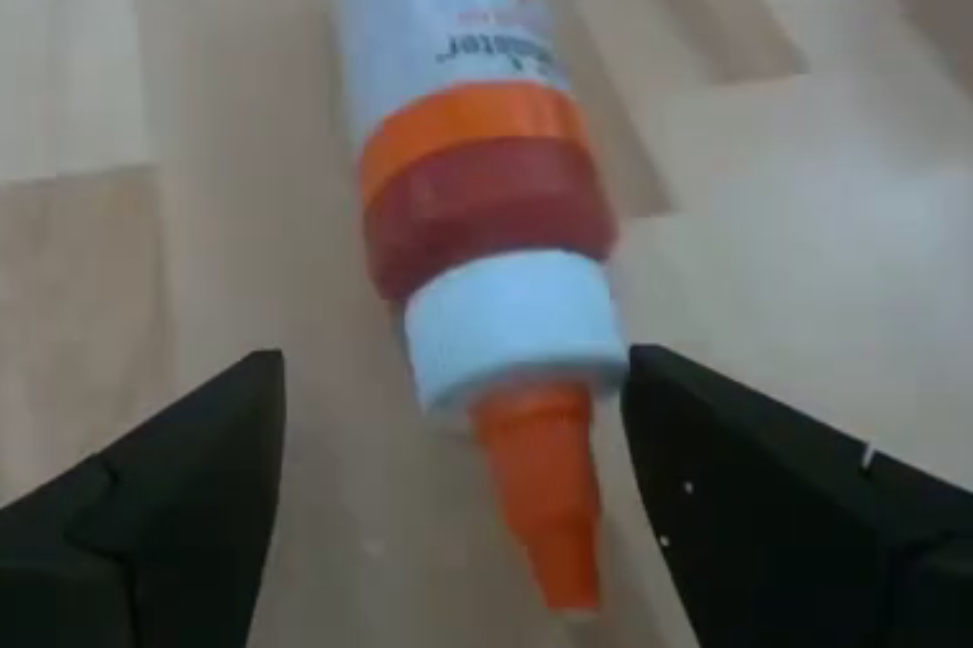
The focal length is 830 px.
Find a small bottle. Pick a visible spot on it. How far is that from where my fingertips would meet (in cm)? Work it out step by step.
Where the fingertips would meet: pixel (466, 382), depth ≈ 11.0 cm
Small bottle: pixel (490, 226), depth ≈ 9.9 cm
Ahead = object depth - fingertip depth = 9.9 - 11.0 = -1.1 cm
Right of the fingertips ≈ 0.2 cm
Down from the fingertips ≈ -2.0 cm
Straight-line distance = sqrt(ahead^2 + right^2 + down^2) = sqrt((-1.1)^2 + 0.2^2 + (-2.0)^2) = 2.3 cm
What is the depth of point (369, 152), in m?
0.111
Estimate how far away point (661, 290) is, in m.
0.137
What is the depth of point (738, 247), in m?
0.144
